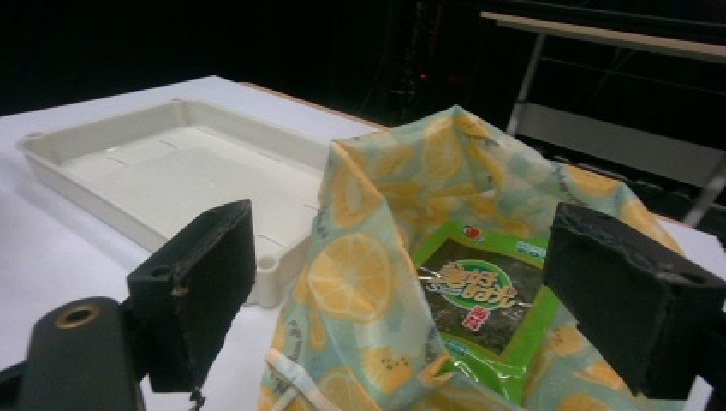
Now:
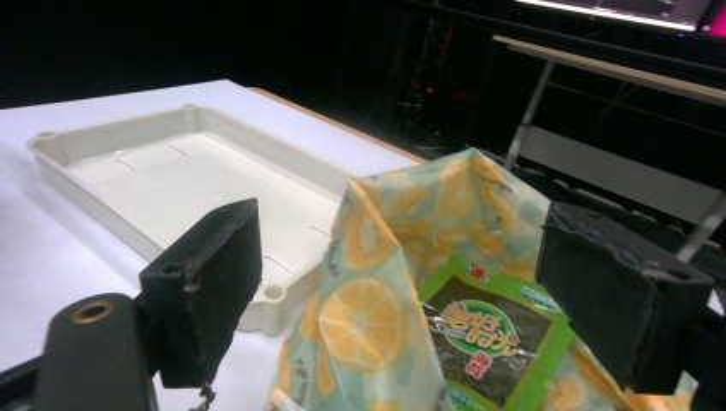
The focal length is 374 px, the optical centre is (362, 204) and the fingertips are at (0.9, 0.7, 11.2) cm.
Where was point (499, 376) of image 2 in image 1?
[497, 326]
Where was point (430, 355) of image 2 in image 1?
[419, 299]
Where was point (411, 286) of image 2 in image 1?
[398, 237]
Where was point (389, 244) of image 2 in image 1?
[374, 199]
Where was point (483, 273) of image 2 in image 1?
[478, 233]
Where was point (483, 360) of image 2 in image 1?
[481, 313]
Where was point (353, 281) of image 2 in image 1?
[340, 238]
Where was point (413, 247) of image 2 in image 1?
[406, 214]
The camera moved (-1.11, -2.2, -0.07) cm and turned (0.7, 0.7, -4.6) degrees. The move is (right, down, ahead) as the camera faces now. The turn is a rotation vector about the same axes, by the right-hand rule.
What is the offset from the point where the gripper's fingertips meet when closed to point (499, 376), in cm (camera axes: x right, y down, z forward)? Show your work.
Same point in image 1: (497, 326)
Lens distortion: small
Corrected for the turn = (497, 326) rotated by (-0.7, -0.7, 4.6) degrees = (482, 341)
Disparity in y = 341 - 376 = -35 px
Pixels from centre = 341 - 204 = 137 px
Depth = (focal length * move down - pixels from centre * move ahead) / disparity = (374 * (-2.2) - 137 * (-0.07)) / (-35) = (-822.8 - (-9.59)) / (-35) = -813.21 / (-35) = 23.2 cm
Right of the camera = (x - centre x) * depth / focal length = (499 - 362) * 23.2 / 374 = 8.5 cm
Down from the camera = (y - centre y) * depth / focal length = (376 - 204) * 23.2 / 374 = 10.7 cm
Offset = (right, down, depth) - fingertips = (8.5, 10.7, 23.2) - (0.9, 0.7, 11.2) = (7.6, 10.0, 12.0) cm
Would the fingertips close on that exact spot? no
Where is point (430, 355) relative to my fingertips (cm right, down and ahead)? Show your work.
Same point in image 1: (419, 299)
Lens distortion: small
Corrected for the turn = (419, 299) rotated by (-0.7, -0.7, 4.6) degrees = (407, 308)
Disparity in y = 308 - 355 = -47 px
Pixels from centre = 308 - 204 = 104 px
Depth = (focal length * move down - pixels from centre * move ahead) / disparity = (374 * (-2.2) - 104 * (-0.07)) / (-47) = (-822.8 - (-7.28)) / (-47) = -815.52 / (-47) = 17.4 cm
Right of the camera = (x - centre x) * depth / focal length = (430 - 362) * 17.4 / 374 = 3.2 cm
Down from the camera = (y - centre y) * depth / focal length = (355 - 204) * 17.4 / 374 = 7.0 cm
Offset = (right, down, depth) - fingertips = (3.2, 7.0, 17.4) - (0.9, 0.7, 11.2) = (2.3, 6.3, 6.2) cm
Would the fingertips close on that exact spot? no
